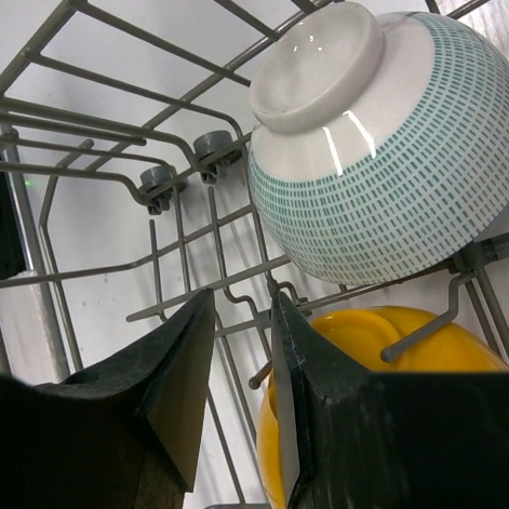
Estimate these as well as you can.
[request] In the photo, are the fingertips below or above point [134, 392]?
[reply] above
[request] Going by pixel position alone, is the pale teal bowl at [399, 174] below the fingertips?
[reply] no
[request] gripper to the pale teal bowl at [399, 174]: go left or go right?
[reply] right
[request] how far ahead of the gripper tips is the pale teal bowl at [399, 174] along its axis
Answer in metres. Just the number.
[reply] 0.016
